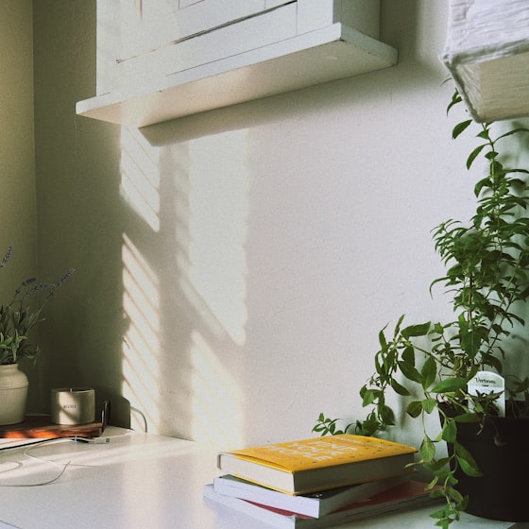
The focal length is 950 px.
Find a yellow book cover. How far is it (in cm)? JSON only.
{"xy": [318, 462], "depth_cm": 110.5}
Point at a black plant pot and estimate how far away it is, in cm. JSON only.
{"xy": [516, 463], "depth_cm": 108.1}
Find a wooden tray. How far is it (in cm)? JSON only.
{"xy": [19, 429], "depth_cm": 160.1}
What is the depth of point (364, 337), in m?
1.337
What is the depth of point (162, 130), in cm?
161.5
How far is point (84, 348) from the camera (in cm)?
180.6
